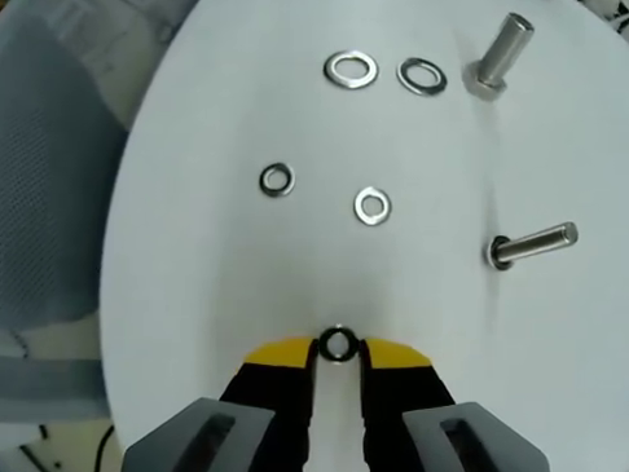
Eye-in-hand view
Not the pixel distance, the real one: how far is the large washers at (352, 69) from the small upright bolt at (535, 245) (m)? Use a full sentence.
Measured in 3D, the distance from the large washers at (352, 69) to the small upright bolt at (535, 245) is 0.150 meters.
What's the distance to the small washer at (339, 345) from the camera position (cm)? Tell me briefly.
The depth of the small washer at (339, 345) is 12.3 centimeters.
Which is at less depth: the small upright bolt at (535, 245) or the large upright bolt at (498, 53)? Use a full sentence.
Weighing the small upright bolt at (535, 245) against the large upright bolt at (498, 53) for camera distance, the nearer is the small upright bolt.
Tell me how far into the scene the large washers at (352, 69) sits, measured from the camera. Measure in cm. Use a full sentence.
The large washers at (352, 69) is at a depth of 16.2 centimeters.
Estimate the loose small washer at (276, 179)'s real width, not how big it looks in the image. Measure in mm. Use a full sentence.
To fit around the loose small washer at (276, 179), the fingers should spread 19 millimeters.
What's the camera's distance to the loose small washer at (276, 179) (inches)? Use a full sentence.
The depth of the loose small washer at (276, 179) is 5.6 inches.
